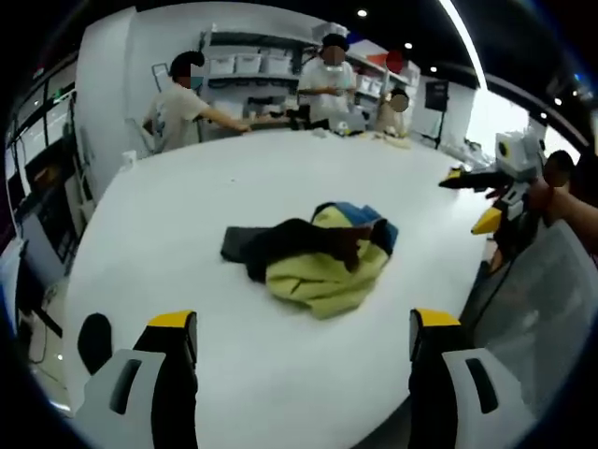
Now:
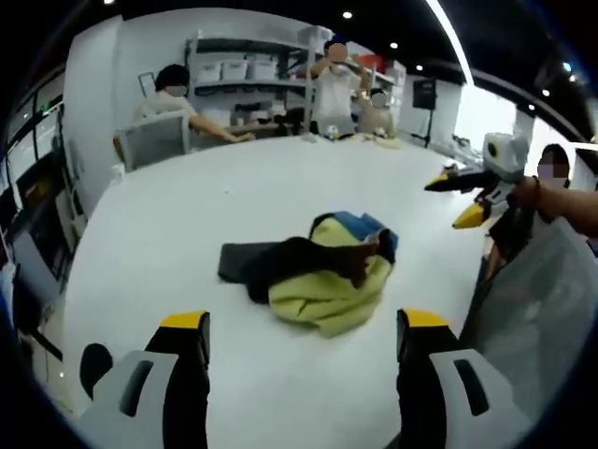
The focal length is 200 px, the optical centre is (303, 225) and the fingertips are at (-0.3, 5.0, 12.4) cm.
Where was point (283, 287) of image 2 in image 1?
[279, 266]
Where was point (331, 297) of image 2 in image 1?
[323, 279]
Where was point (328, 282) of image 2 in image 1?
[322, 264]
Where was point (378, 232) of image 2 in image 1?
[375, 221]
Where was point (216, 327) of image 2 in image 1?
[214, 305]
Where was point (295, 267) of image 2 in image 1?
[292, 247]
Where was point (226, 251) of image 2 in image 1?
[230, 233]
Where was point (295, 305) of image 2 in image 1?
[289, 283]
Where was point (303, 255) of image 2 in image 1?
[300, 236]
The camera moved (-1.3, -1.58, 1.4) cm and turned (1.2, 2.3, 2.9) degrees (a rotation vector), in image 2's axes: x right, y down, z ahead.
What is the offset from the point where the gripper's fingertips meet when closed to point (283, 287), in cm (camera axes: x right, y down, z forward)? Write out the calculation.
In image 1: (279, 266)
Lens distortion: too large to triangulate
Depth ≈ 22.9 cm
Right of the camera ≈ -2.4 cm
Down from the camera ≈ 7.3 cm
Offset = (right, down, depth) − fingertips = (-2.4, 7.3, 22.9) − (-0.3, 5.0, 12.4) = (-2.1, 2.3, 10.5) cm
Between the fingers? no
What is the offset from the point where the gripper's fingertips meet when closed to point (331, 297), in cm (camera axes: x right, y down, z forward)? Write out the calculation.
In image 1: (323, 279)
Lens distortion: too large to triangulate
Depth ≈ 22.1 cm
Right of the camera ≈ 3.2 cm
Down from the camera ≈ 8.4 cm
Offset = (right, down, depth) − fingertips = (3.2, 8.4, 22.1) − (-0.3, 5.0, 12.4) = (3.5, 3.4, 9.7) cm
Between the fingers? no
